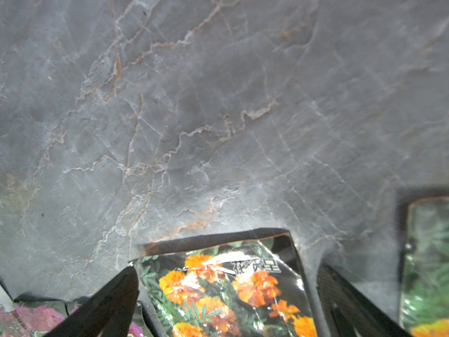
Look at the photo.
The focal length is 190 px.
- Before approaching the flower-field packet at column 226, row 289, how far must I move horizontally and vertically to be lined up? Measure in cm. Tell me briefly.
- Slide 0.2 centimeters left and 2.8 centimeters down.
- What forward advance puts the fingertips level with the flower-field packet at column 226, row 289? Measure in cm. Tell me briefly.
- Roughly 1.1 centimeters ahead of the tips.
